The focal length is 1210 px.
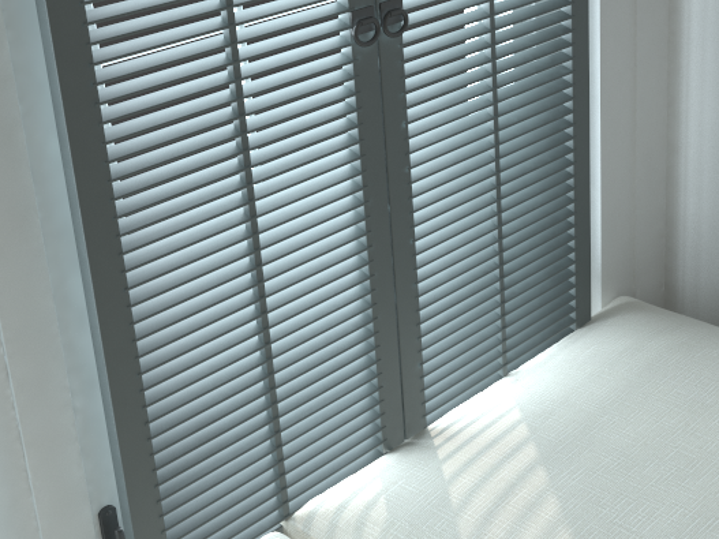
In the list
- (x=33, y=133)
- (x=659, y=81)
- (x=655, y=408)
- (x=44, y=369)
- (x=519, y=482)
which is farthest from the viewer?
(x=659, y=81)

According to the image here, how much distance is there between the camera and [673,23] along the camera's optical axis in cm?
190

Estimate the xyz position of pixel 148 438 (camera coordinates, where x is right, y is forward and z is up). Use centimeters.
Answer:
(-23, 133, -18)

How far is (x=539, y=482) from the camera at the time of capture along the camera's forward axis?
4.90 feet

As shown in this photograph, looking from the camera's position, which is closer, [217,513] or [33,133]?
[33,133]

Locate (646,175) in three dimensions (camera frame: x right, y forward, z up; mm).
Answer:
(466, 1973, 154)

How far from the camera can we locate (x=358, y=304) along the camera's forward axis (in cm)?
153

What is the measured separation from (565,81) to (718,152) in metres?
0.35

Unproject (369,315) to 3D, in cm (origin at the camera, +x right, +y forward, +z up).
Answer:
(1, 155, -6)

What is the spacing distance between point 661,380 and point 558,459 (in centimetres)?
23

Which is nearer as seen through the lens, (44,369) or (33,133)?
(33,133)

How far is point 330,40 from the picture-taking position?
139 cm

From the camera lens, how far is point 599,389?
1667mm

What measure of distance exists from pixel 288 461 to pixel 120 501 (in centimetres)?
24

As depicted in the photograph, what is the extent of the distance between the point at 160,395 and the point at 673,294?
1.08 metres

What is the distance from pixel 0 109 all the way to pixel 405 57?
0.52 m

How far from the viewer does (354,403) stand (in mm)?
1559

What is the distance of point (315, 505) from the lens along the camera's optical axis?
1.53m

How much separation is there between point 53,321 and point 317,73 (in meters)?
0.40

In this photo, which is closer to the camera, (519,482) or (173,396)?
(173,396)

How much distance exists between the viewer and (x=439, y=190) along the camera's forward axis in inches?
62.9

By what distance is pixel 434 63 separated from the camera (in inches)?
59.5

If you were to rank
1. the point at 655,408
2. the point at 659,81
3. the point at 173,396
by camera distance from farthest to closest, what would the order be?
the point at 659,81, the point at 655,408, the point at 173,396
